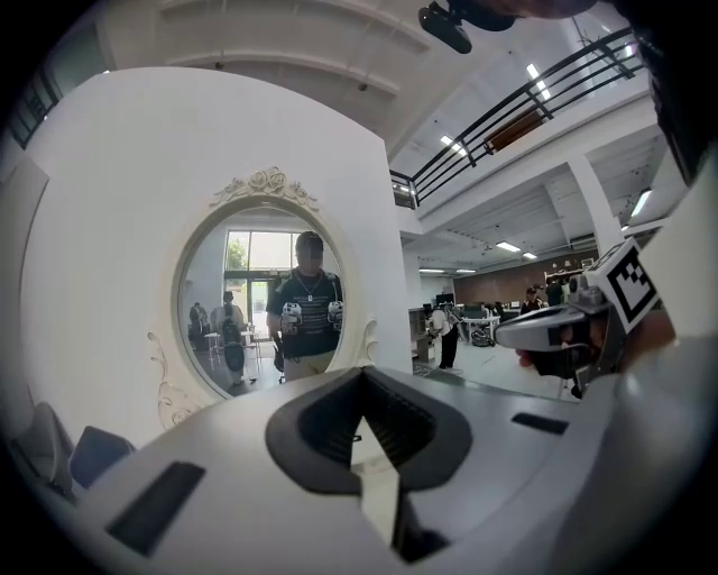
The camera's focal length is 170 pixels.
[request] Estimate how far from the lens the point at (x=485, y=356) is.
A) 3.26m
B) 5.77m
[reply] A) 3.26m
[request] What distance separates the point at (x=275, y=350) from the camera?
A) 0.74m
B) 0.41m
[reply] B) 0.41m
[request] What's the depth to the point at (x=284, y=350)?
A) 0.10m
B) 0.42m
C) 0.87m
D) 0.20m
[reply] B) 0.42m
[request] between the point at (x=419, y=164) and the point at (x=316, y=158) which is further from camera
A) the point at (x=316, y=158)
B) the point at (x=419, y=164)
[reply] B) the point at (x=419, y=164)
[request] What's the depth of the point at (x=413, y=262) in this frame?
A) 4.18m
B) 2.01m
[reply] A) 4.18m
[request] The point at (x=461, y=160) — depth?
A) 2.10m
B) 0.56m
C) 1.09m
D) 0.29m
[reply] A) 2.10m
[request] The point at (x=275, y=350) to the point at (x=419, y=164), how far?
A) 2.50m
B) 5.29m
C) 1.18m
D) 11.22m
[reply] B) 5.29m
